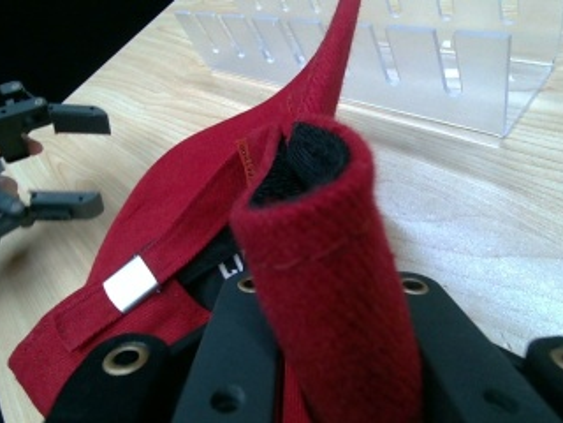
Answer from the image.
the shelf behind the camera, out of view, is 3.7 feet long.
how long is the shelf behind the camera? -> 3.7 feet
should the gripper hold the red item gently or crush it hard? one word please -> gently
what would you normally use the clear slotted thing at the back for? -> it looks like a rack for holding or displaying items in its slots.
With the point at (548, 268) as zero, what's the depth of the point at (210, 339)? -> Estimated -4.3 inches.
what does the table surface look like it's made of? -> it looks like light wood or a wood-grain laminate.
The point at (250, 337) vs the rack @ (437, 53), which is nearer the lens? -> The point at (250, 337), it seems.
